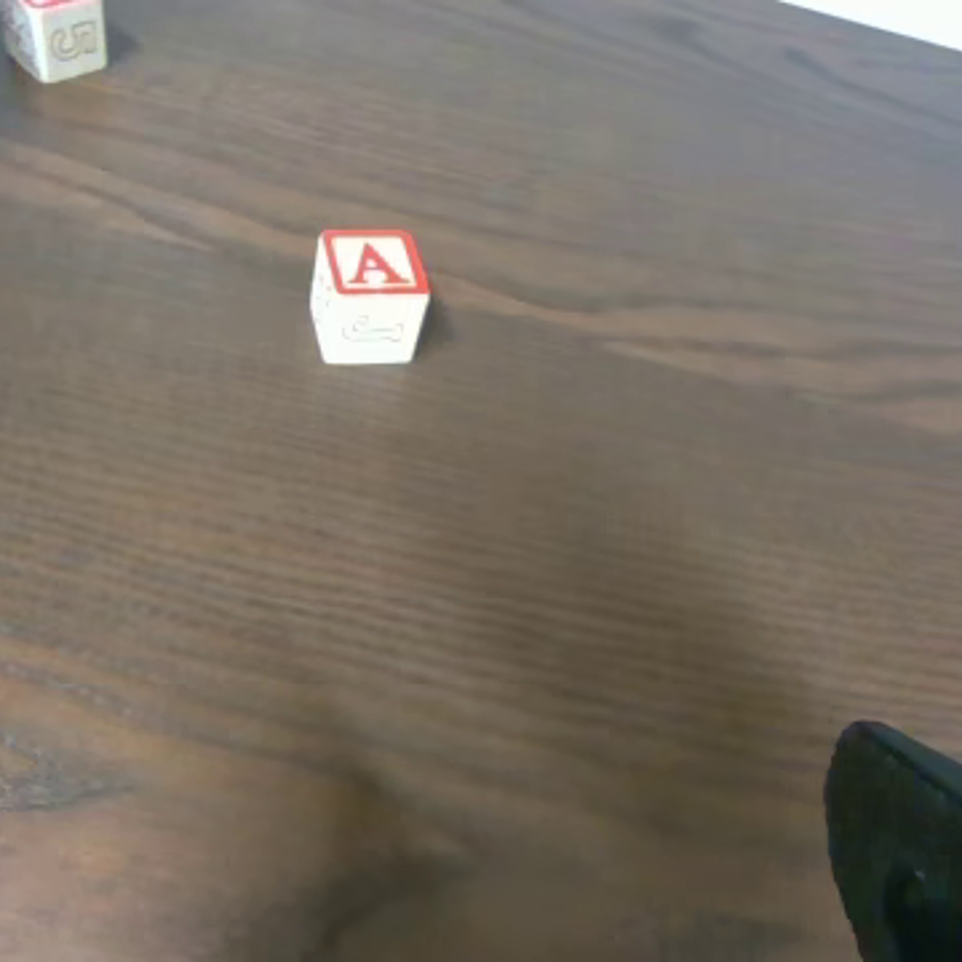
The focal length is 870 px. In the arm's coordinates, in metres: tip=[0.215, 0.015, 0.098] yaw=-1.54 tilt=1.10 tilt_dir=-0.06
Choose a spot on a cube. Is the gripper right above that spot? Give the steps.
Cube: at (367, 279)
Spot straight below the gripper: below the image
Gap right in the image ≈ 0.003 m
Gap up in the image ≈ 0.174 m
Image right, in the arm's axes = (cos(yaw), sin(yaw)) = (cos(-1.54), sin(-1.54)) = (0.031, -1.000)
Image up, in the arm's axes = (-sin(yaw), cos(yaw)) = (1.000, 0.031)
Move = gap right × image right + gap up × image up = 0.003 × (0.031, -1.000) + 0.174 × (1.000, 0.031) = (0.174, 0.002) m
Target = tip + move = (0.215, 0.015) + (0.174, 0.002) = (0.389, 0.017) m
Length of the move = √(0.174² + 0.002²) = 0.174 m
Lined up (within 0.02 m)? 0.174 ≥ 0.02, so no
